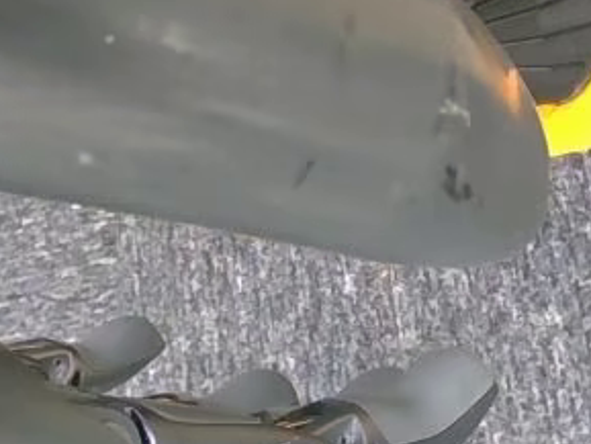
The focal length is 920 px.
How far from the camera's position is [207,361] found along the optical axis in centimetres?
73.6

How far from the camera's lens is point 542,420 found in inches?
24.45

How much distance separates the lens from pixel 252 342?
0.721 metres

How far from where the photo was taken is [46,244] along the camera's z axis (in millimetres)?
827

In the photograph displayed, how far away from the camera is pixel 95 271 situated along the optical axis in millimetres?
796

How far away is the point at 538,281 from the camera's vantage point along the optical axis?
2.074 ft

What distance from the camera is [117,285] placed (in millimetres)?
783

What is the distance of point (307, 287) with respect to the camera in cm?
70.7
